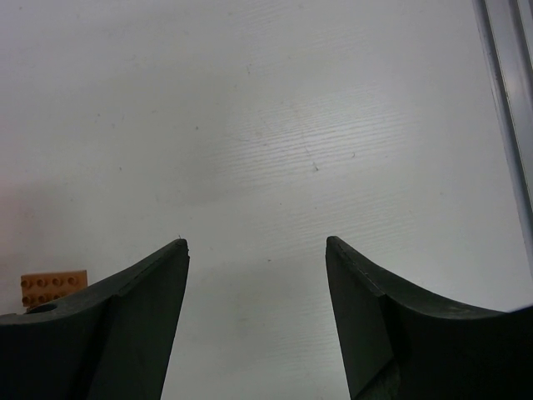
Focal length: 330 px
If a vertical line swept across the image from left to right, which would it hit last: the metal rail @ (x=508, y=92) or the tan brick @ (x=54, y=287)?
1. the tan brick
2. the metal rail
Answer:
2
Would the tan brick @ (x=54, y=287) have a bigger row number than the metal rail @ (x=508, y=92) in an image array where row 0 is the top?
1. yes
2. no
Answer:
1
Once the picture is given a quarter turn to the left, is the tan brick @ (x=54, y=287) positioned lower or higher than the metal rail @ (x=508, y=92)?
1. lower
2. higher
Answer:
1
